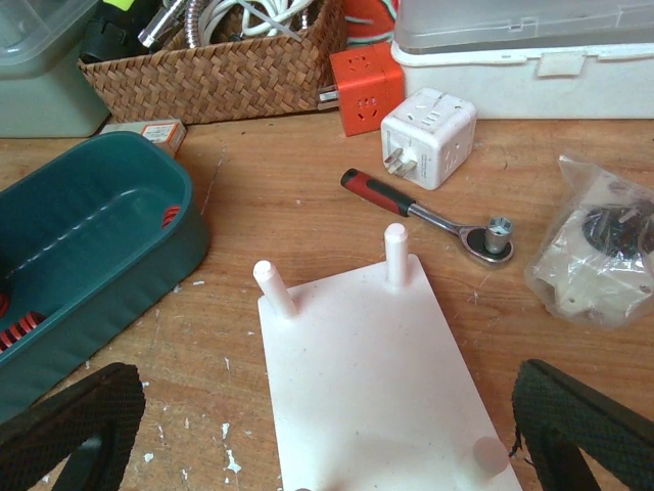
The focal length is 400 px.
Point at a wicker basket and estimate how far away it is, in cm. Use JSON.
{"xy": [271, 76], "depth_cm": 38.4}
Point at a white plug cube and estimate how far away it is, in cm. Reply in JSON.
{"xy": [427, 132], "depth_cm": 29.9}
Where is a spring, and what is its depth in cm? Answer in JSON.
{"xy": [31, 317], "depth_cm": 29.0}
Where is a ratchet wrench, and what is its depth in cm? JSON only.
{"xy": [488, 242], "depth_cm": 27.4}
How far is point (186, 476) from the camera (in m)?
0.240
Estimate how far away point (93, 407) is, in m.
0.077
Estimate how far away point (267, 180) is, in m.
0.382
